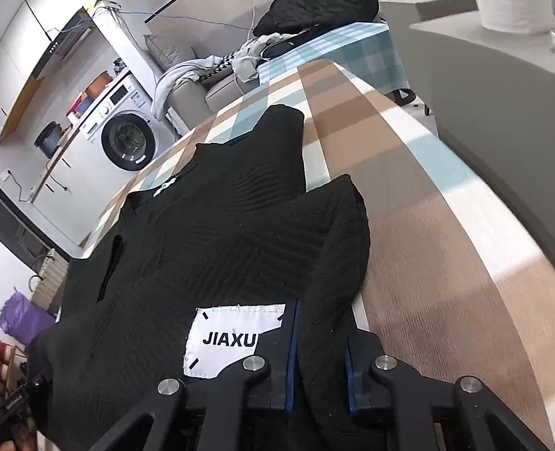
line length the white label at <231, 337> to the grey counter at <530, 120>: 27.5 cm.
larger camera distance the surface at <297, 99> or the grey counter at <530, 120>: The surface at <297, 99>.
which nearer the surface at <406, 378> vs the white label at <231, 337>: The surface at <406, 378>.
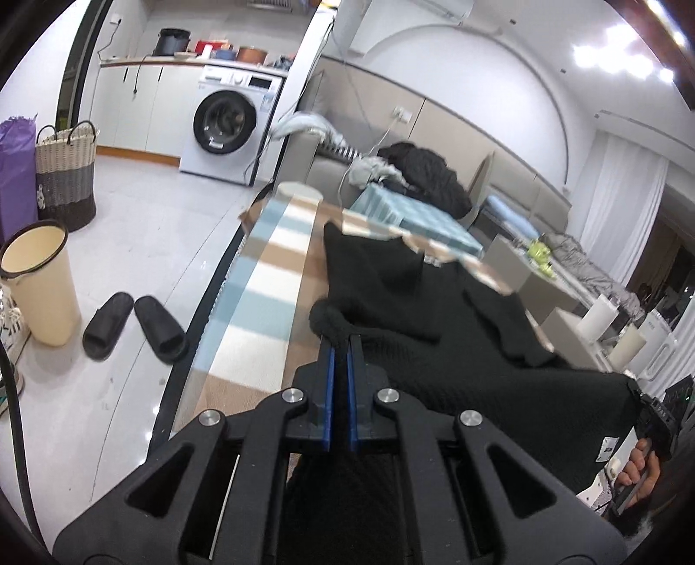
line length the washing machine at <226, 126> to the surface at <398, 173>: 144.4 cm.
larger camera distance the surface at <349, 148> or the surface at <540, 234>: The surface at <540, 234>.
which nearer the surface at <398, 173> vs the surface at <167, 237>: The surface at <167, 237>.
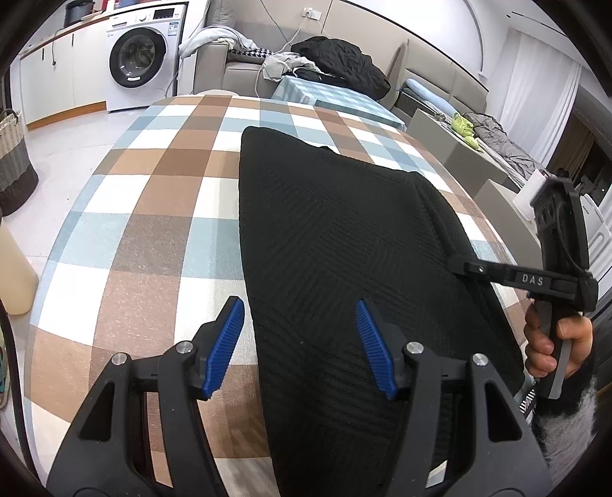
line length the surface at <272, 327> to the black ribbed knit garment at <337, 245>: 10.9 cm.
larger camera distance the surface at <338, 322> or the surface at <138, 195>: The surface at <138, 195>.
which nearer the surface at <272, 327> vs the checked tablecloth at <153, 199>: The surface at <272, 327>.
